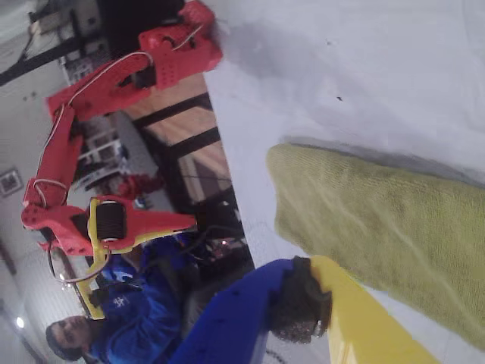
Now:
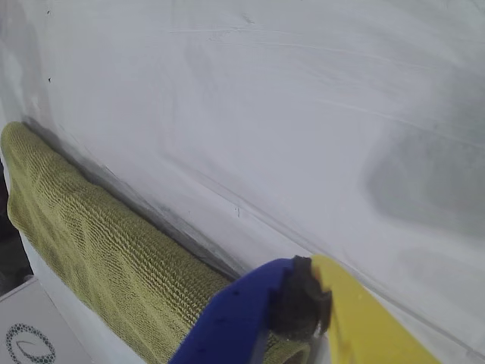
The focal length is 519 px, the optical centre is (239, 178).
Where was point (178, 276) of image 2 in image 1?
out of view
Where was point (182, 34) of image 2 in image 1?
out of view
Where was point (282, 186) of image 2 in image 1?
out of view
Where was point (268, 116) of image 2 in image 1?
out of view
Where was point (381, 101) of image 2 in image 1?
out of view
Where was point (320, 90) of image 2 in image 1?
out of view
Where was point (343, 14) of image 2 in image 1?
out of view
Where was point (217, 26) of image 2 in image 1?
out of view
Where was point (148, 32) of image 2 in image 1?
out of view
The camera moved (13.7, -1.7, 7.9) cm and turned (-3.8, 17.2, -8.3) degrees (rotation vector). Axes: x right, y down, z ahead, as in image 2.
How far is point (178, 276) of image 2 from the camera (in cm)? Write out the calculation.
Same point in image 1: out of view, so can't triangulate
Depth by eye ~ 26.7 cm
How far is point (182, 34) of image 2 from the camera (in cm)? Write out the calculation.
Same point in image 1: out of view, so can't triangulate
Depth by eye ~ 22.9 cm
